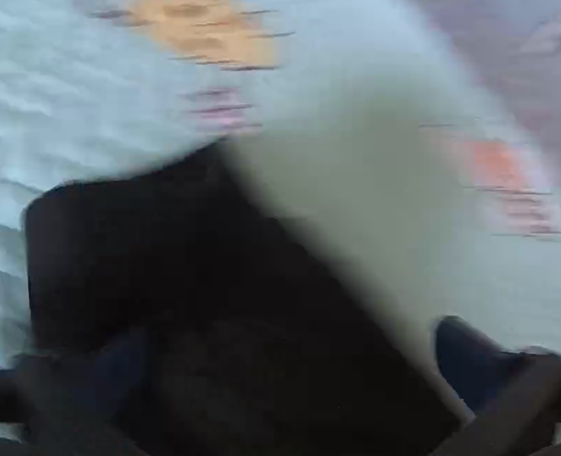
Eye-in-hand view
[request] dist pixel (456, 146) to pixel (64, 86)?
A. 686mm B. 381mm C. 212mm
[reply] B.
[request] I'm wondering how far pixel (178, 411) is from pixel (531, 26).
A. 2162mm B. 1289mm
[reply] A.
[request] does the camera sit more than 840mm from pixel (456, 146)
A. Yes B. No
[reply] B.
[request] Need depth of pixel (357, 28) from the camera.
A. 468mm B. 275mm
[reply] A.
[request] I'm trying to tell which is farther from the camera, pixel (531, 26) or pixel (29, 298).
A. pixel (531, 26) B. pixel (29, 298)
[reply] A.
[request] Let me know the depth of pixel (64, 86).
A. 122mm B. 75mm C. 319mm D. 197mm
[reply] D.
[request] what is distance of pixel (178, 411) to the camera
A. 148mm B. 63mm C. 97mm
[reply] A.
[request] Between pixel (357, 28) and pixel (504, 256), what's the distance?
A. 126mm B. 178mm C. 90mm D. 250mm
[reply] D.
